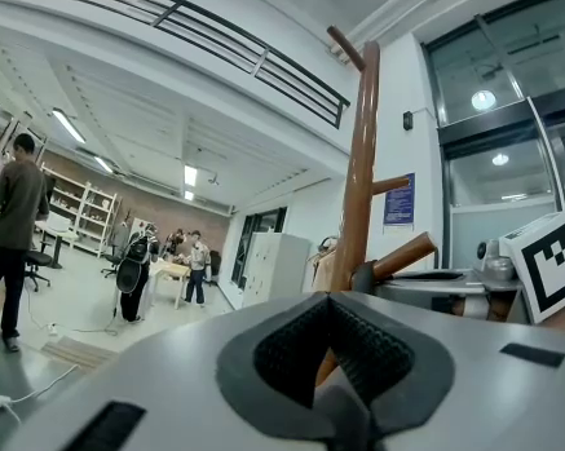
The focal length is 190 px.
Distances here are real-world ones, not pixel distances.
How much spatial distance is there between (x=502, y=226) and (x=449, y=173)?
0.710 metres

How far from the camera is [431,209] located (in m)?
1.208

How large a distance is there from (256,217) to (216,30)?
4.747 m

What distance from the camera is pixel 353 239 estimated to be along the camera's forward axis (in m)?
0.196

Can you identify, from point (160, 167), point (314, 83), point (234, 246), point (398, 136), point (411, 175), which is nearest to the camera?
point (411, 175)

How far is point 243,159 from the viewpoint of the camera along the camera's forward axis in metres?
3.139

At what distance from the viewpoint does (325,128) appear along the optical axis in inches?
79.56

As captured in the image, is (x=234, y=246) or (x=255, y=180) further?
(x=234, y=246)

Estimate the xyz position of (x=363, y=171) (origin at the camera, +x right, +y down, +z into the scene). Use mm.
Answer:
(95, -64, 209)

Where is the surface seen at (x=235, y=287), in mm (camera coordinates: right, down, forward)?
(-1298, 1706, 5435)

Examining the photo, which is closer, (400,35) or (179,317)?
(400,35)

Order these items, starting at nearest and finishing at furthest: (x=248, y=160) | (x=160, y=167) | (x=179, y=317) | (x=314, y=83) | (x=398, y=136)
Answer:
(x=398, y=136)
(x=314, y=83)
(x=248, y=160)
(x=179, y=317)
(x=160, y=167)

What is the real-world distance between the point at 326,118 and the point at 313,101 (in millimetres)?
295

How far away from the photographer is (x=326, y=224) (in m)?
2.384

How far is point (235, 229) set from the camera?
686.9 cm

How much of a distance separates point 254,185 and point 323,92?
246.3cm

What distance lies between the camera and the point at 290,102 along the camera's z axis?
6.017ft

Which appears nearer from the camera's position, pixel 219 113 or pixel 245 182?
pixel 219 113

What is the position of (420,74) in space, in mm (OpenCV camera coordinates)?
(1478, -1687, 1416)

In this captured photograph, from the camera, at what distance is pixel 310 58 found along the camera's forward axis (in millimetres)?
2378

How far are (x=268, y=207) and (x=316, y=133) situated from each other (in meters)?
2.968

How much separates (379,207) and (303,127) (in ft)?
3.910

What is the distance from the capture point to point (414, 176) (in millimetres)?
1381
